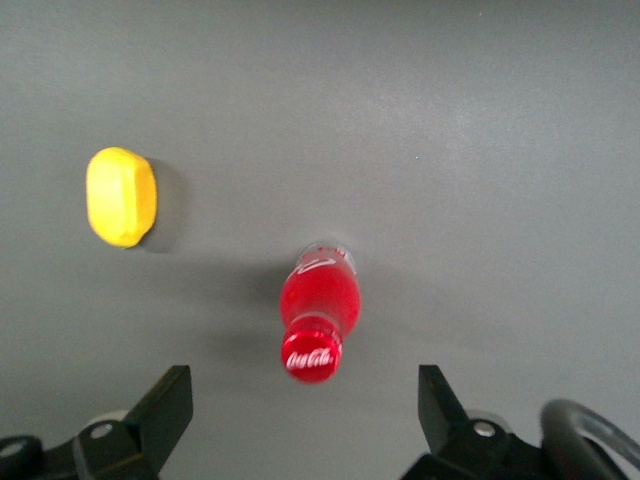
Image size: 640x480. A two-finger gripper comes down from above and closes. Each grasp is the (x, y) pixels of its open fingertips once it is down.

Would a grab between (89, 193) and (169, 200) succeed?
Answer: Yes

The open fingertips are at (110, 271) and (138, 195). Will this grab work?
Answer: No

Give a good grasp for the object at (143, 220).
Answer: [[113, 145], [137, 250]]

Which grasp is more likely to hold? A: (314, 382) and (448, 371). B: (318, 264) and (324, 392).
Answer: B

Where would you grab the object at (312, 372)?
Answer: [[268, 314], [363, 323]]

